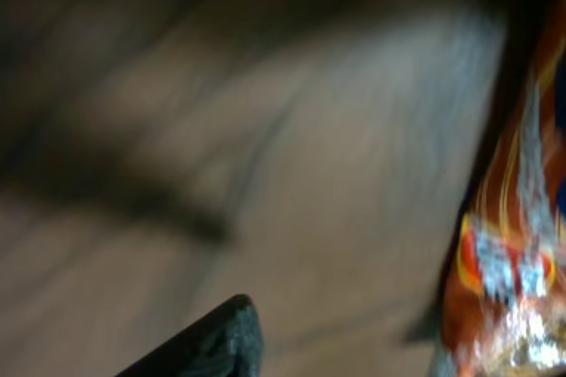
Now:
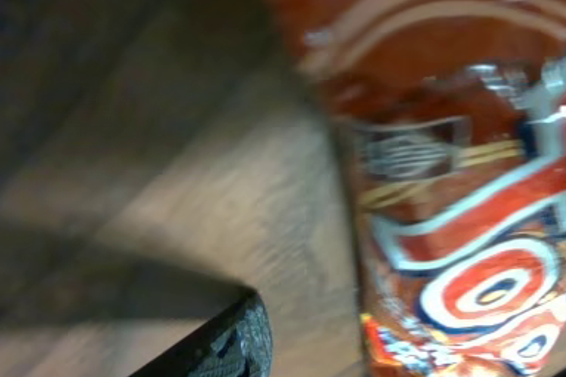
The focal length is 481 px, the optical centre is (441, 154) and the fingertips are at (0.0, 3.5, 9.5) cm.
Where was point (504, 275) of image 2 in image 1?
out of view
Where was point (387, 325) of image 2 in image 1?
[499, 230]
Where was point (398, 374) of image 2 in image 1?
[478, 302]
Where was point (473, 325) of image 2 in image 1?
out of view
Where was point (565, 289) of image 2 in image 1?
out of view
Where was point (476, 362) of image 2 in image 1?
[561, 297]
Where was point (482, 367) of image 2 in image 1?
[564, 304]
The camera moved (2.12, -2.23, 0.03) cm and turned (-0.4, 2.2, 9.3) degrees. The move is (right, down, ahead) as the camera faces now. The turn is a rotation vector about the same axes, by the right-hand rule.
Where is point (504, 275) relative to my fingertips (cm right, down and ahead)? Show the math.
In image 1: out of view, so can't triangulate
Estimated depth ≈ 7.7 cm
Right of the camera = (x - centre x) · depth / focal length = (504 - 441) · 7.7 / 481 = 1.0 cm
Down from the camera = (y - centre y) · depth / focal length = (275 - 154) · 7.7 / 481 = 1.9 cm
From the fingertips = (right, down, depth) - fingertips = (1.0, 1.9, 7.7) - (0.0, 3.5, 9.5) = (1.0, -1.6, -1.8) cm
Between the fingers? no
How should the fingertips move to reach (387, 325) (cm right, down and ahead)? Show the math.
In image 1: (499, 230)
Lens distortion: small
Corrected for the turn = (499, 230) rotated by (0.4, -2.2, -9.3) degrees = (492, 217)
Parallax in y = 217 - 325 = -108 px
Pixels from centre = 217 - 154 = 63 px
Depth = (focal length · move down - pixels from centre · move ahead) / parallax = (481 · (-2.23) - 63 · 0.03) / (-108) = (-1072.63 - 1.89) / (-108) = -1074.52 / (-108) = 9.9 cm
Right of the camera = (x - centre x) · depth / focal length = (387 - 441) · 9.9 / 481 = -1.1 cm
Down from the camera = (y - centre y) · depth / focal length = (325 - 154) · 9.9 / 481 = 3.5 cm
From the fingertips = (right, down, depth) - fingertips = (-1.1, 3.5, 9.9) - (0.0, 3.5, 9.5) = (-1.1, 0.0, 0.4) cm
Between the fingers? yes
